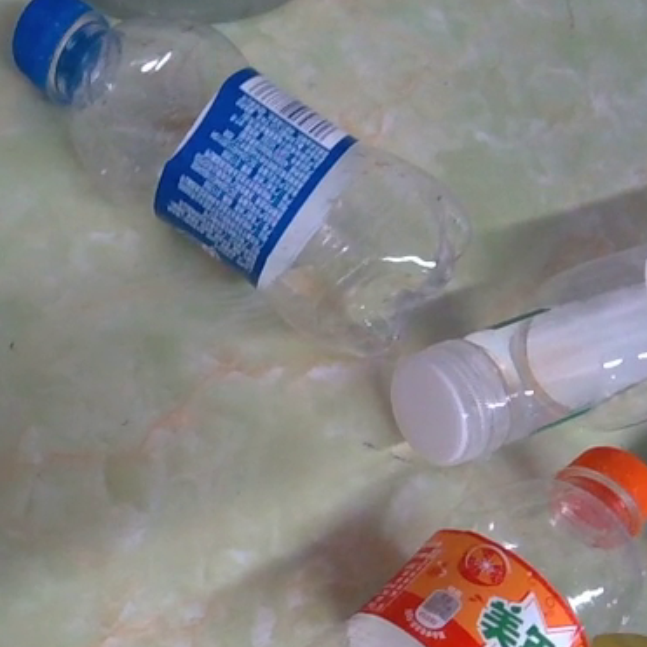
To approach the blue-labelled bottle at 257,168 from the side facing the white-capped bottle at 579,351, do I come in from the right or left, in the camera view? right
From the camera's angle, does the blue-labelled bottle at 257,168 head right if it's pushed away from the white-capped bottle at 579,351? no
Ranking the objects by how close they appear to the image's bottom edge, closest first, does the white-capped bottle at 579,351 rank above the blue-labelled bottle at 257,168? yes
